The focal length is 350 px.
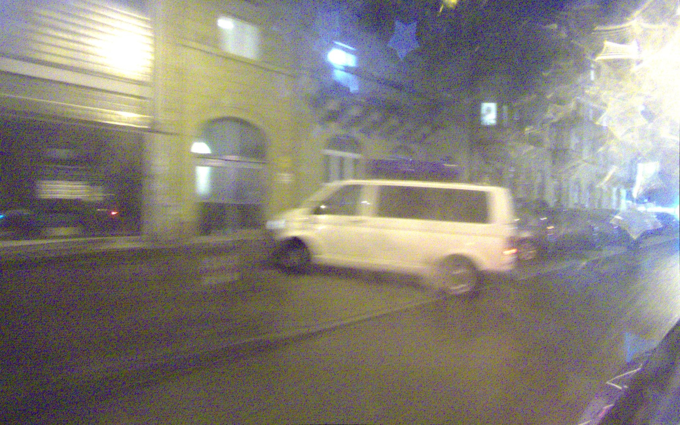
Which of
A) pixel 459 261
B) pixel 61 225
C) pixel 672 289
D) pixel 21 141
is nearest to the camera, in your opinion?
pixel 459 261

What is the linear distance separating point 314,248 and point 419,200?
223 cm

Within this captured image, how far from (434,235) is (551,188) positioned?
2446 centimetres

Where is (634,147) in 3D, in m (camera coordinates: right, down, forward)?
(33.64, -6.62, 39.54)

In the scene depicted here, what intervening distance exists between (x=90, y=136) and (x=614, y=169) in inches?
1740

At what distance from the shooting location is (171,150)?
9.60m

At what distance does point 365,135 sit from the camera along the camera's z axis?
44.5 ft

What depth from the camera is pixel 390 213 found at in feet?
21.0

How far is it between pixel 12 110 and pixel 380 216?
7375 millimetres

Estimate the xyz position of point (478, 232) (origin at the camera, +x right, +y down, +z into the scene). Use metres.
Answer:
(2.43, 0.39, 5.97)

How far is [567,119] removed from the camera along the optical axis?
90.4 feet

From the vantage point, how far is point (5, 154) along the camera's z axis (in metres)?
8.99

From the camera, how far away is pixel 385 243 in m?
6.35

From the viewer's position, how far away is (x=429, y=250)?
6.14m

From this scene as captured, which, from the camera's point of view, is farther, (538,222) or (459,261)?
(538,222)

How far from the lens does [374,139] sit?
13919 millimetres

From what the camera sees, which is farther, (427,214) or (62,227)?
(62,227)

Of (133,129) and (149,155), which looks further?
(149,155)

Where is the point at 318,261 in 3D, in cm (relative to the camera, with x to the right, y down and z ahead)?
(-32, 98, 675)

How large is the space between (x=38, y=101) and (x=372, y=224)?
818cm

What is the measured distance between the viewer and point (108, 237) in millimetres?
8999

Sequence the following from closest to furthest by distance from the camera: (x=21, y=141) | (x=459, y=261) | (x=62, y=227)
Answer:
(x=459, y=261), (x=62, y=227), (x=21, y=141)

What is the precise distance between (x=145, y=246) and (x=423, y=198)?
19.6 feet
